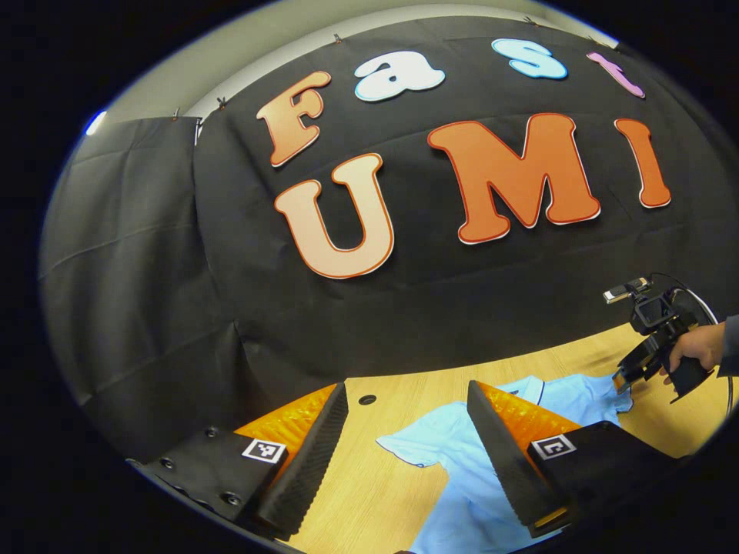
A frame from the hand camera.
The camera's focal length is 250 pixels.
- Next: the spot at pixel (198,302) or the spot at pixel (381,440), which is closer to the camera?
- the spot at pixel (381,440)
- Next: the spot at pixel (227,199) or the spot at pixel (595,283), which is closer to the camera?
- the spot at pixel (595,283)
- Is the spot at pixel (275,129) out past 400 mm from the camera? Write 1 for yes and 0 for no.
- 1
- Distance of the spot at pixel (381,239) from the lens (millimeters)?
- around 610 mm
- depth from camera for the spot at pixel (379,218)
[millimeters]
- around 597 mm
